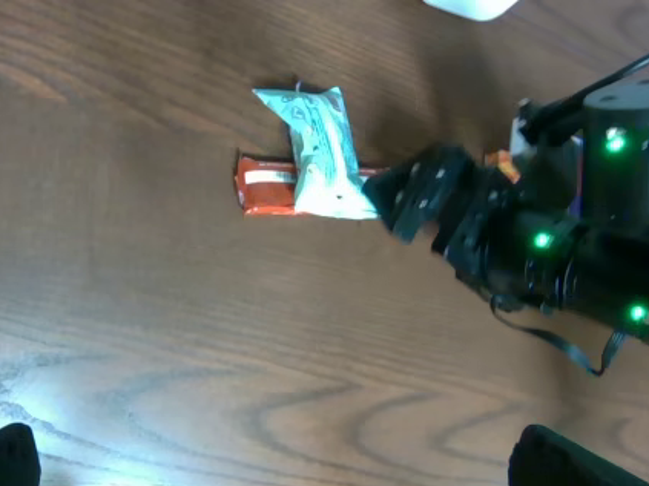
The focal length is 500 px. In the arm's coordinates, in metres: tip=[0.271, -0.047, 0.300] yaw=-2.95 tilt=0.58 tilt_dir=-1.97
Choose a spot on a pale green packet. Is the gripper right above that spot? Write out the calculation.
Pale green packet: pixel (330, 197)
Spot straight below the gripper: (132, 325)
Offset right in the picture ≈ 0.137 m
Offset up in the picture ≈ 0.099 m
Picture right, in the arm's axes = (cos(yaw), sin(yaw)) = (cos(-2.95), sin(-2.95)) = (-0.982, -0.190)
Picture up, in the arm's axes = (-sin(yaw), cos(yaw)) = (0.190, -0.982)
Move = offset right × picture right + offset up × picture up = 0.137 × (-0.982, -0.190) + 0.099 × (0.190, -0.982) = (-0.116, -0.123) m
Target = tip + move = (0.271, -0.047) + (-0.116, -0.123) = (0.155, -0.170) m
Distance to move = √((-0.116)² + (-0.123)²) = 0.169 m
Lined up (within 0.02 m)? 0.169 ≥ 0.02, so no
